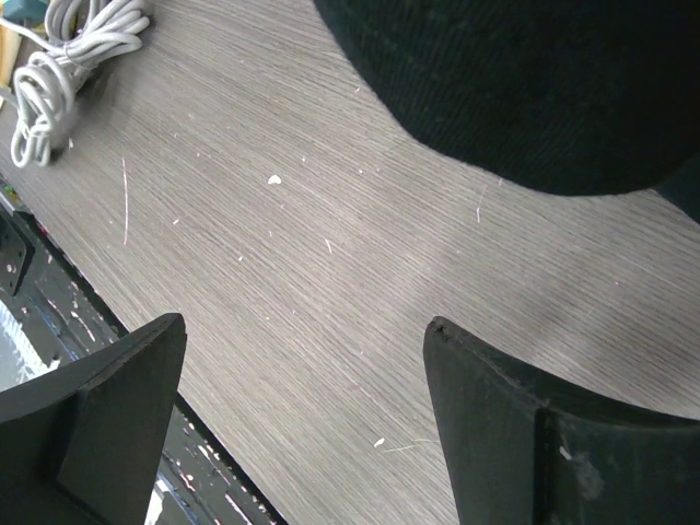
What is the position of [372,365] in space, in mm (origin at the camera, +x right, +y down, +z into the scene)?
(13, 63, 288)

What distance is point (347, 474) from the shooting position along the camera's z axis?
0.968 feet

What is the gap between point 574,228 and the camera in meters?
0.235

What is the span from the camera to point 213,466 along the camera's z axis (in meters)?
0.353

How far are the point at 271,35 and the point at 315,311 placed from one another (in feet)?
0.645

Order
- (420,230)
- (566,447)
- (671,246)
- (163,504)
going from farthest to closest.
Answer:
(163,504), (420,230), (671,246), (566,447)

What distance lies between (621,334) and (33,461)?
0.765ft

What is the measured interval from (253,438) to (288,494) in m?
0.045

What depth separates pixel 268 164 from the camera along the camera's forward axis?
1.086ft

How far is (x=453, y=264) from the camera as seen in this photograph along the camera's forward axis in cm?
26.4

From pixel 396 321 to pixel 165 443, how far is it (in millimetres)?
237

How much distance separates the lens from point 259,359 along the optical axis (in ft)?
1.088

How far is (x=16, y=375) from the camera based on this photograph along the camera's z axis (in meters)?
0.501

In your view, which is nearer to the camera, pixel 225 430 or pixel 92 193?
pixel 225 430

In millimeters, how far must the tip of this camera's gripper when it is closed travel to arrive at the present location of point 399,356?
142

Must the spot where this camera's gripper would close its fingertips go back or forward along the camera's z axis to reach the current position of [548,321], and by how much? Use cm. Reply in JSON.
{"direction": "forward", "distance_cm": 9.2}

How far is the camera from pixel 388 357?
0.282 metres

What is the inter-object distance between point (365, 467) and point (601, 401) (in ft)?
0.756

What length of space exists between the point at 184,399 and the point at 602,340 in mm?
297

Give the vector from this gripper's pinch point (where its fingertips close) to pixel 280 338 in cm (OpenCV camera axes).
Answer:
(-3.3, 3.3, 17.5)

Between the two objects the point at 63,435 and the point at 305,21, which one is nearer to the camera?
the point at 63,435

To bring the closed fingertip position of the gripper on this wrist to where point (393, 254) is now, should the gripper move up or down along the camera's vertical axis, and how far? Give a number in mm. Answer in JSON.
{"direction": "up", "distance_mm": 25}

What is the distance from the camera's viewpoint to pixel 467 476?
111mm

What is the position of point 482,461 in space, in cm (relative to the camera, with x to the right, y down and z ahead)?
(2.8, 4.2, 10.2)

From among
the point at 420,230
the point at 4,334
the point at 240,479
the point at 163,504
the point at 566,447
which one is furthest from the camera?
the point at 4,334

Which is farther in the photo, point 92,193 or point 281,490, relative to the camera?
point 92,193

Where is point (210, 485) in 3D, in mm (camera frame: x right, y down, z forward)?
(-108, 172, 354)
